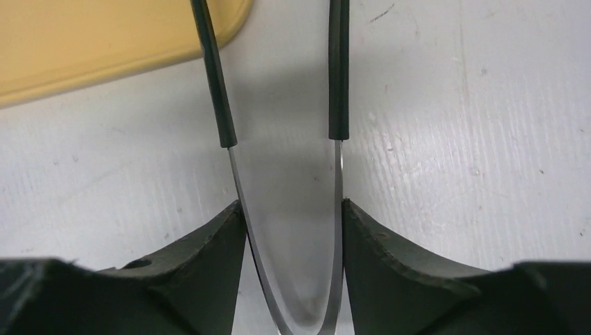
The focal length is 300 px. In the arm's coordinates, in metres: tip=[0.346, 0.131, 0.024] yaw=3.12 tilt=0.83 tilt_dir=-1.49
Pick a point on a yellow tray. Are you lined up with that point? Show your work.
Yellow tray: at (77, 42)
Where the gripper would land if lowered straight down: (295, 203)
Gap right in the picture ≈ -0.117 m
Gap up in the picture ≈ 0.085 m
Picture right, in the arm's axes = (cos(yaw), sin(yaw)) = (cos(3.12), sin(3.12)) = (-1.000, 0.022)
Picture up, in the arm's axes = (-sin(yaw), cos(yaw)) = (-0.022, -1.000)
Move = gap right * picture right + gap up * picture up = -0.117 * (-1.000, 0.022) + 0.085 * (-0.022, -1.000) = (0.115, -0.088) m
New position = tip + move = (0.346, 0.131) + (0.115, -0.088) = (0.461, 0.043) m
Distance to move = sqrt(0.115^2 + (-0.088)^2) = 0.145 m
Lined up (within 0.02 m)? 0.145 >= 0.02, so no
